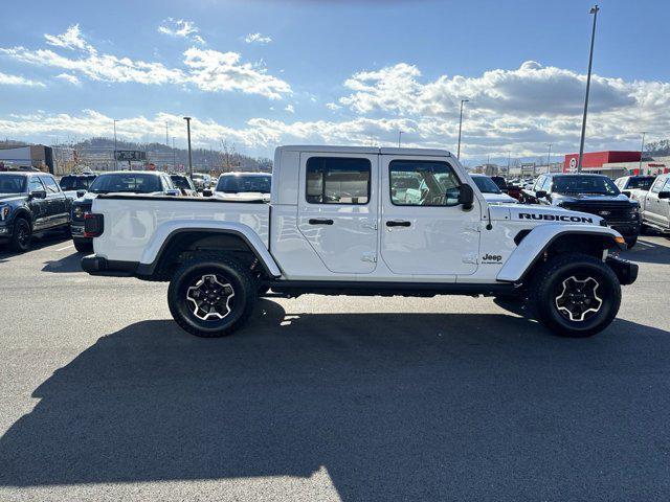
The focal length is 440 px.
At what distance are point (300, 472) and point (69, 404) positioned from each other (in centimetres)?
193

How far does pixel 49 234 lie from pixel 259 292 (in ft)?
36.7

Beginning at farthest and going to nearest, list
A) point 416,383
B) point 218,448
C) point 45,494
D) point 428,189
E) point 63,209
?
point 63,209 → point 428,189 → point 416,383 → point 218,448 → point 45,494

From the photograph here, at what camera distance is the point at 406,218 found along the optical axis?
4.57 metres

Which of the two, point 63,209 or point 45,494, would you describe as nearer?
point 45,494

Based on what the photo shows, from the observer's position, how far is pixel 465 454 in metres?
2.78

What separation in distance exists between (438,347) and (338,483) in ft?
7.48

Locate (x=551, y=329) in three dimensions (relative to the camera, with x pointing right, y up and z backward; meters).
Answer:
(2.36, -0.86, -4.84)

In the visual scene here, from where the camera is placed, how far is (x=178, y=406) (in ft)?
10.9

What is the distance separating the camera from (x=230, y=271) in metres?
4.56

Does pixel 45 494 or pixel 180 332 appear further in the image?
pixel 180 332

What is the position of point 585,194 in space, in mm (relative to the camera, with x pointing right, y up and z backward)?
(6517, 1483, -11531)

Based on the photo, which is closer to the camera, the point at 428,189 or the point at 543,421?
the point at 543,421

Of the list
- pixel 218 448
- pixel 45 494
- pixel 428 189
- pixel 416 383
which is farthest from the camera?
pixel 428 189

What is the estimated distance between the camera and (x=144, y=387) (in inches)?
142

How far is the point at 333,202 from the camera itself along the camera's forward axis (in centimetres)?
461

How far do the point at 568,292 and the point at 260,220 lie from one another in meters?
3.40

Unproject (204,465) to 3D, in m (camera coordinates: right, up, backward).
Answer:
(-0.78, -1.29, -2.65)

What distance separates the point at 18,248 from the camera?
9914 mm

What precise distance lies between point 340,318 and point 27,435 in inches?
131

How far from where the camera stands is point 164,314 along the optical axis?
559 centimetres

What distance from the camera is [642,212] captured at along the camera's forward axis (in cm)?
1298

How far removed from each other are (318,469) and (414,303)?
12.4 feet
